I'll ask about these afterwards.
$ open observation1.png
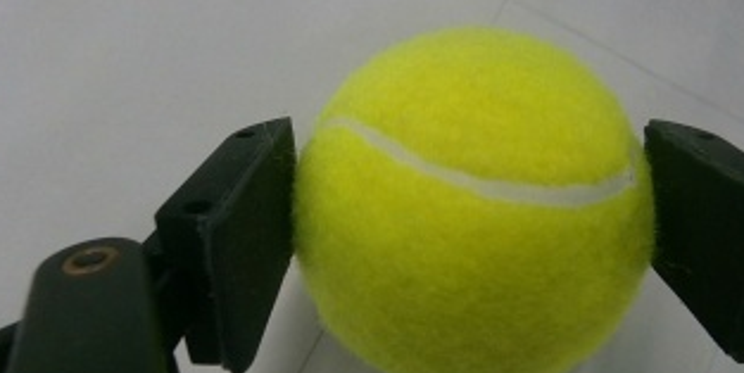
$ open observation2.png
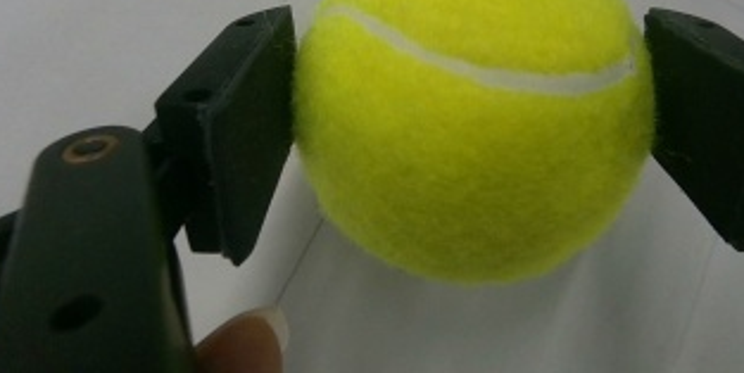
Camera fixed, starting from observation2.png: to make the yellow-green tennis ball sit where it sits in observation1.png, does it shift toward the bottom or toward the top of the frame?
toward the bottom
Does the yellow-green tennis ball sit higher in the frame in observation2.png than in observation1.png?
yes
